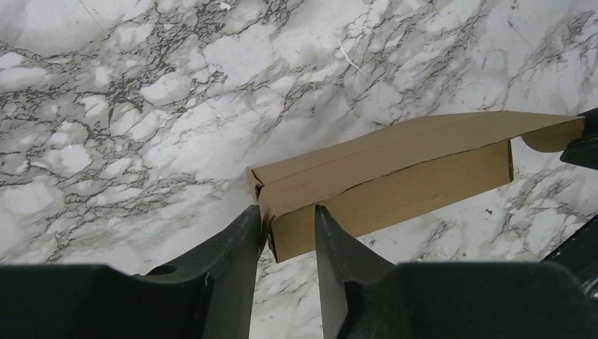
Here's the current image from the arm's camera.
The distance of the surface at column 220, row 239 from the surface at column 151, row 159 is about 18 cm.
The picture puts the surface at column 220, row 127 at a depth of 26 cm.
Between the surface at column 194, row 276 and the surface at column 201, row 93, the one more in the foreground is the surface at column 194, row 276.
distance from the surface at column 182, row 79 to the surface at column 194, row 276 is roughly 22 cm
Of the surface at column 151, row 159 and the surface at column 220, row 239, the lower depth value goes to the surface at column 220, row 239.
